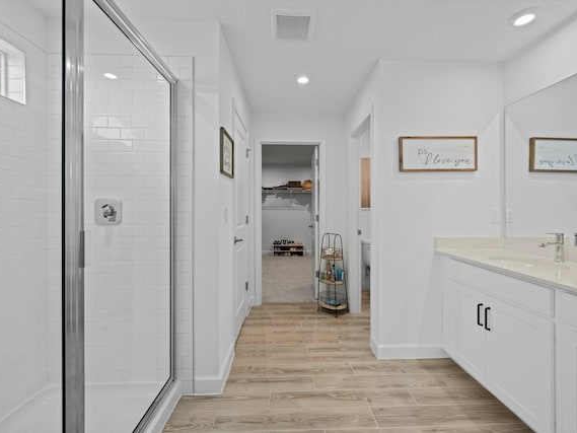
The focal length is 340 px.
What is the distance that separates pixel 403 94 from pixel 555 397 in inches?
84.7

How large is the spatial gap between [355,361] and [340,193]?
2.06 metres

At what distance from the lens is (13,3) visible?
1133 millimetres

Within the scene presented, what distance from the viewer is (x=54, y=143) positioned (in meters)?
1.22

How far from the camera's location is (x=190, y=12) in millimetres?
2077

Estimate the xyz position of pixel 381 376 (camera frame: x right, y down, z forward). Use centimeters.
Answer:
(67, 115, 241)

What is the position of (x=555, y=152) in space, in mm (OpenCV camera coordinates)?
(1797, -430, 2255)

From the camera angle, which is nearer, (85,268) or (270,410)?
(85,268)

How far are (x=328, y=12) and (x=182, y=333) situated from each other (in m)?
2.19

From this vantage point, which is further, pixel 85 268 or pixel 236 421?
pixel 236 421

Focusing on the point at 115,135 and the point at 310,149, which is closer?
the point at 115,135

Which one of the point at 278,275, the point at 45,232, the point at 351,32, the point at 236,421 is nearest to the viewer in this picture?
the point at 45,232

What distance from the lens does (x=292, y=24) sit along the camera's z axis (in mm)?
2197

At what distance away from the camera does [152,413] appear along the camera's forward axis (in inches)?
72.1

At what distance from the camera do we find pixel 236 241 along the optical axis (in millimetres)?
3088

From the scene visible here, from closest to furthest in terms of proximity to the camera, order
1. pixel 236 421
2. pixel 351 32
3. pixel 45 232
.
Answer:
1. pixel 45 232
2. pixel 236 421
3. pixel 351 32

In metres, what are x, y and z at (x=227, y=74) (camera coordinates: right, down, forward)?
(-0.44, -1.04, 2.50)

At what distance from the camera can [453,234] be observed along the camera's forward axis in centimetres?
270

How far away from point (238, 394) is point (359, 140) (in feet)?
9.49

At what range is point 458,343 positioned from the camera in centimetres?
242

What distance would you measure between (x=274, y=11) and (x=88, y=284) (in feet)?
5.91

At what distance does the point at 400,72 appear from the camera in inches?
105

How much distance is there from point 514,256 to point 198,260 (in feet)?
7.44
